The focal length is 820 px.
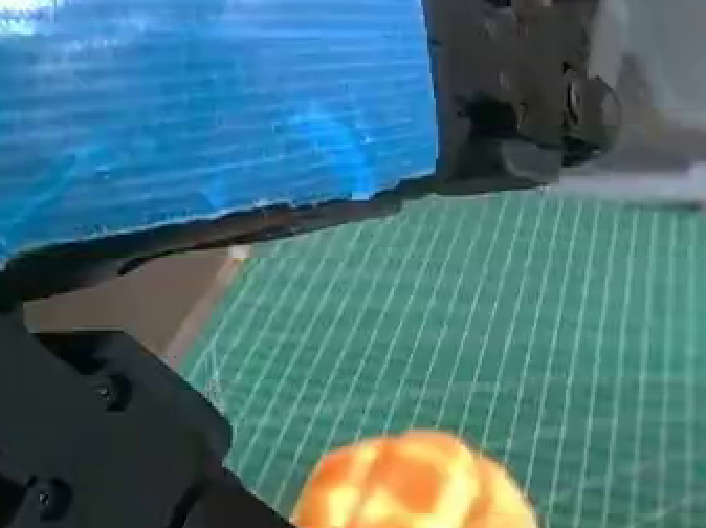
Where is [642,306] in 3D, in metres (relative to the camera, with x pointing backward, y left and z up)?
(-0.364, -0.132, -0.019)

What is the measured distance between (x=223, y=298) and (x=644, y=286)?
19.7cm

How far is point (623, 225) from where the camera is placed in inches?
16.30

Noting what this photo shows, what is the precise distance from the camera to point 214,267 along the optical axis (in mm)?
404

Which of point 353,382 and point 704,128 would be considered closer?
point 353,382

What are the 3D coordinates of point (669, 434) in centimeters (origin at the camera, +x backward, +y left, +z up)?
(-30.5, -12.3, -6.6)

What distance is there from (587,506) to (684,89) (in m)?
0.777

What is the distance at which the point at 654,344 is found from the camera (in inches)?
13.59

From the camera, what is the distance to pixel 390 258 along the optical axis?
0.404 metres

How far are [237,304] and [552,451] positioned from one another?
160 millimetres

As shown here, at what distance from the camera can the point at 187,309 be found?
38.3 centimetres

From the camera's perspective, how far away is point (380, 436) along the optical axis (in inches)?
12.44

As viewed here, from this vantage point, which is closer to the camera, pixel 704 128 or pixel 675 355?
pixel 675 355

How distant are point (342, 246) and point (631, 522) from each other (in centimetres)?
19.9

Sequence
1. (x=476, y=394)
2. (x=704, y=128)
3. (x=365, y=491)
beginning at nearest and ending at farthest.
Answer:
(x=365, y=491) → (x=476, y=394) → (x=704, y=128)

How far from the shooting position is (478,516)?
9.15 inches

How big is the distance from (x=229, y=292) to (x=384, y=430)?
11.4 cm

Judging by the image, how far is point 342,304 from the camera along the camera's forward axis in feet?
1.244

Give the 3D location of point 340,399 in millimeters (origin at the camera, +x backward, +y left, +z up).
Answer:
(-333, 5, -55)

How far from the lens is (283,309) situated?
37.9 cm

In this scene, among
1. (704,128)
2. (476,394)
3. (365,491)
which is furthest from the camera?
(704,128)

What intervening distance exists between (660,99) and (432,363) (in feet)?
2.388
